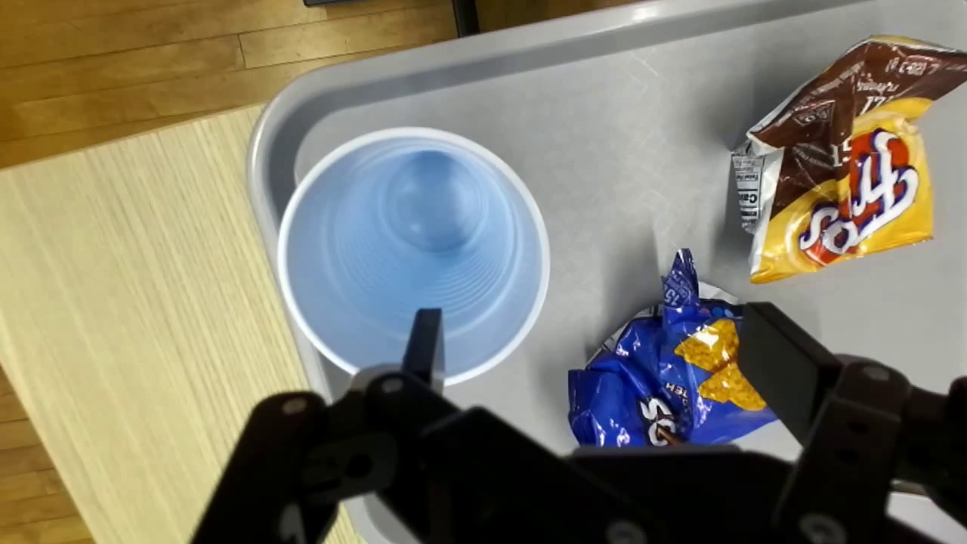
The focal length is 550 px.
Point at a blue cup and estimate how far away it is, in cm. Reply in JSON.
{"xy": [414, 233], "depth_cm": 30.6}
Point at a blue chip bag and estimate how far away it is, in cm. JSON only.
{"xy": [659, 394], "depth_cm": 29.3}
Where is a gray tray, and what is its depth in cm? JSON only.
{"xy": [613, 97], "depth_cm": 29.3}
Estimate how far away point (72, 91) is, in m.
0.97
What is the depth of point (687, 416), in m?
0.28
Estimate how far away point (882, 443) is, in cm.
8.4
